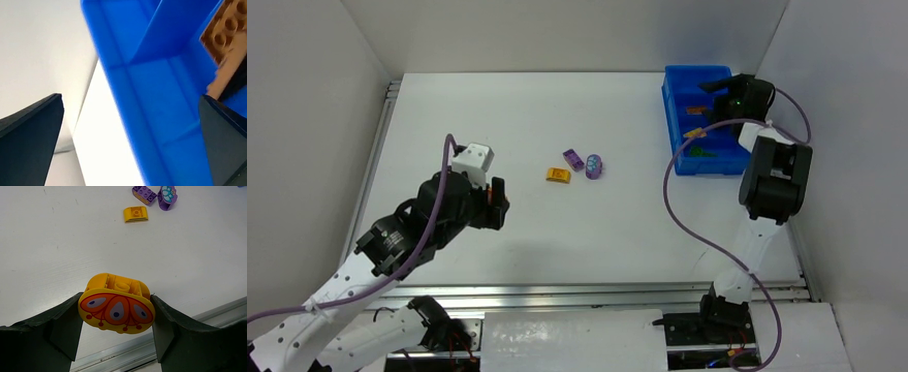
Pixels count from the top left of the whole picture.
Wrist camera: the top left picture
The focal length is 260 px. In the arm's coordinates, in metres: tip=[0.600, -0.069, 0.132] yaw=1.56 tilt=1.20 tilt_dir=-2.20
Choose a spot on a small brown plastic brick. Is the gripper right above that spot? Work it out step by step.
Small brown plastic brick: pixel (236, 19)
Spot straight below the gripper: (215, 83)
Offset right in the image ≈ -0.010 m (as if seen from straight overhead; perspective puts the point's pixel right of the landing spot)
Offset up in the image ≈ 0.040 m
Image right, in the arm's axes = (cos(yaw), sin(yaw)) = (cos(1.56), sin(1.56)) = (0.011, 1.000)
Image up, in the arm's axes = (-sin(yaw), cos(yaw)) = (-1.000, 0.011)
Move = offset right × image right + offset up × image up = -0.010 × (0.011, 1.000) + 0.040 × (-1.000, 0.011) = (-0.040, -0.010) m
Target = tip + move = (0.600, -0.069) + (-0.040, -0.010) = (0.560, -0.079) m
Length of the move = √((-0.040)² + (-0.010)²) = 0.041 m
Lined up (within 0.02 m)? 0.041 ≥ 0.02, so no
